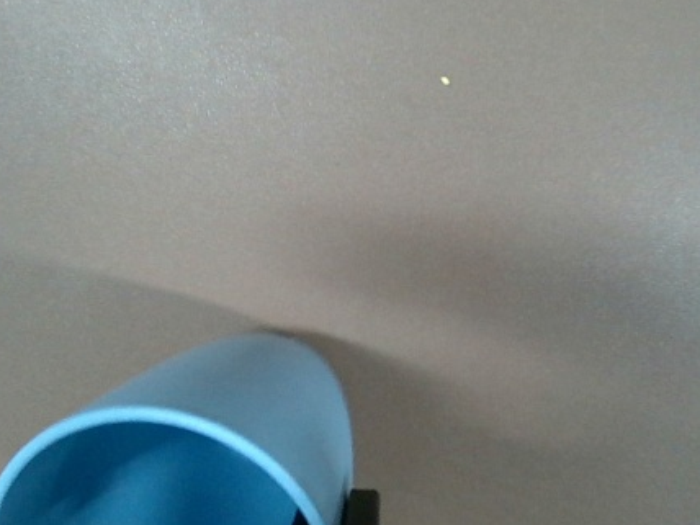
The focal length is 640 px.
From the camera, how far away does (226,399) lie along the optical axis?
142mm

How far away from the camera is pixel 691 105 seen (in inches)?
8.42

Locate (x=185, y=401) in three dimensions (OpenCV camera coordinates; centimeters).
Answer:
(-3.5, 3.0, 13.4)

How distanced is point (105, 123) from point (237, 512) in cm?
13.8

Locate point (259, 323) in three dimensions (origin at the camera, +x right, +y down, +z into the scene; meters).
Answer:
(-0.033, 0.022, 0.231)

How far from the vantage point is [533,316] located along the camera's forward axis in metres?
0.23

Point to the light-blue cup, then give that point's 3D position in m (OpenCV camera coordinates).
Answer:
(179, 488), at (-0.053, 0.070, 0.193)

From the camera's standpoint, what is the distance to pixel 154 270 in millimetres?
229

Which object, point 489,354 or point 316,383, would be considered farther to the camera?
point 489,354

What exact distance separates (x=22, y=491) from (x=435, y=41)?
0.575ft

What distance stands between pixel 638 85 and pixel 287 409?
159 mm

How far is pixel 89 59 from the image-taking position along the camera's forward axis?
0.22 metres

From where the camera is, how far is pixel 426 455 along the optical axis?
0.24 m

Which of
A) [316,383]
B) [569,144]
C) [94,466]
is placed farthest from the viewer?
[569,144]

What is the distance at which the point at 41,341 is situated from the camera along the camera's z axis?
0.769 ft

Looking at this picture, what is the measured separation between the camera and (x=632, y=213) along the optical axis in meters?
0.22

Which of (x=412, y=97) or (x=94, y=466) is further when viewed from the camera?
(x=412, y=97)

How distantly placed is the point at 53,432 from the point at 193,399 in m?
0.03
